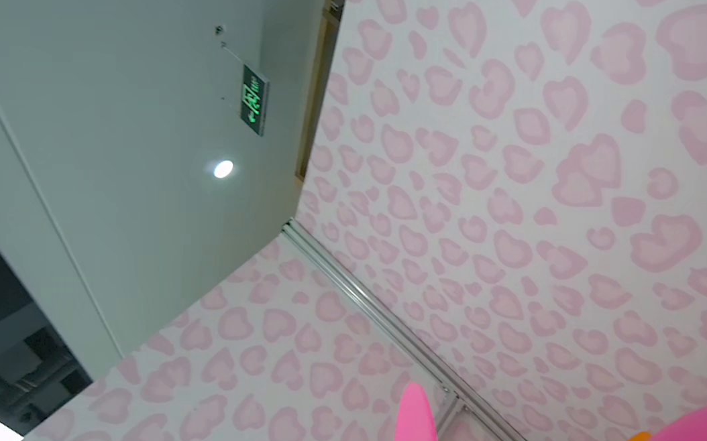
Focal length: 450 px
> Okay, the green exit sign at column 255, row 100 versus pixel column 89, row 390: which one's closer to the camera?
pixel column 89, row 390
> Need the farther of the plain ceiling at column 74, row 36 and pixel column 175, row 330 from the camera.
the plain ceiling at column 74, row 36
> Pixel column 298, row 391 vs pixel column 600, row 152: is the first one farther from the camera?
yes
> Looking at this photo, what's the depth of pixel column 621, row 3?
about 44.6 cm
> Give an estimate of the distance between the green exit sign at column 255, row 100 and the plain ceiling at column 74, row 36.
about 72.8 cm
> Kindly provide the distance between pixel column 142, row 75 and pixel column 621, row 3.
about 198.9 cm
